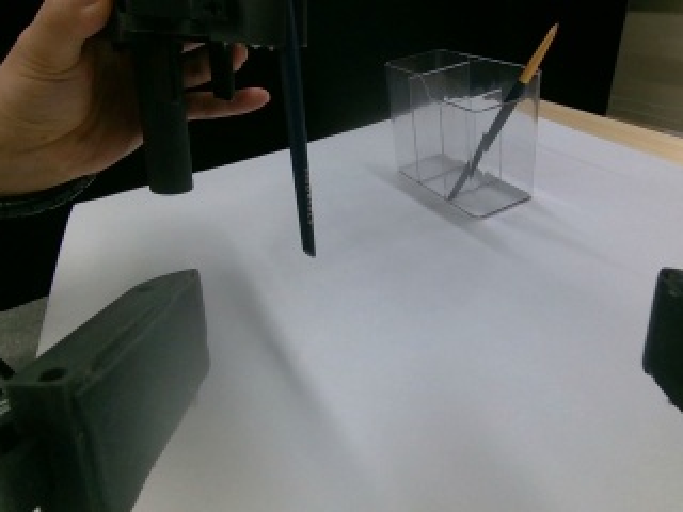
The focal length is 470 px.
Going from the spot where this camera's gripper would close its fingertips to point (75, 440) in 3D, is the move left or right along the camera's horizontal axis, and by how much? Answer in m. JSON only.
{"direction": "left", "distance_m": 0.050}

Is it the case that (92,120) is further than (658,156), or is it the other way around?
(658,156)

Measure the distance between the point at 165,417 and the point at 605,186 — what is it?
37.8cm

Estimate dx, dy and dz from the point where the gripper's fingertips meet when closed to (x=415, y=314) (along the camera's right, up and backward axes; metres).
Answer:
(0.025, -0.029, -0.165)

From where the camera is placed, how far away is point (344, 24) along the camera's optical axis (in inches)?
31.63

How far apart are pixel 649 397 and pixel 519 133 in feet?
0.654

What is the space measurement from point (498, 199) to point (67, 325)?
1.054ft

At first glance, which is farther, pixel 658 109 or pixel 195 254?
pixel 658 109

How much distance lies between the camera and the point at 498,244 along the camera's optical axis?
1.045 ft

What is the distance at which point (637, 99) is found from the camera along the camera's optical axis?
143.0 centimetres

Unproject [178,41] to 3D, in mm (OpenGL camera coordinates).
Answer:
(-76, 100, -223)

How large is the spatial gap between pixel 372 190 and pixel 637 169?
0.742ft

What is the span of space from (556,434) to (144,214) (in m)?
0.413

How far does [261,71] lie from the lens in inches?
31.47

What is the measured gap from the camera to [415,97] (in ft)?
1.192

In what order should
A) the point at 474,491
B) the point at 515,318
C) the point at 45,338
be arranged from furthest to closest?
the point at 45,338
the point at 515,318
the point at 474,491

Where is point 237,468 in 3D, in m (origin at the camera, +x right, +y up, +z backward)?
(-0.046, -0.096, -0.214)

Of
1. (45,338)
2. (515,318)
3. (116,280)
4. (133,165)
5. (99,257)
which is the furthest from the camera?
(133,165)

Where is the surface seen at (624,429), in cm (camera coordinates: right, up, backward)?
(12.2, -7.5, -18.9)

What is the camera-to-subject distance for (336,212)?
0.401 m

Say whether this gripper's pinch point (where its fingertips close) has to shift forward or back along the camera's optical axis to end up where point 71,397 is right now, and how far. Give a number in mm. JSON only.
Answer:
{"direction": "back", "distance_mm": 55}

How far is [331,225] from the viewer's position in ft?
1.258

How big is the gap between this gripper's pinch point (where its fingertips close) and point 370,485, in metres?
0.123

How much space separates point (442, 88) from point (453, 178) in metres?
0.074

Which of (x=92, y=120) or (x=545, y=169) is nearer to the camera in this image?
(x=92, y=120)

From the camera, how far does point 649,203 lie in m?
0.324

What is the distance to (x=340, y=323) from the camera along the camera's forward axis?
0.283 meters
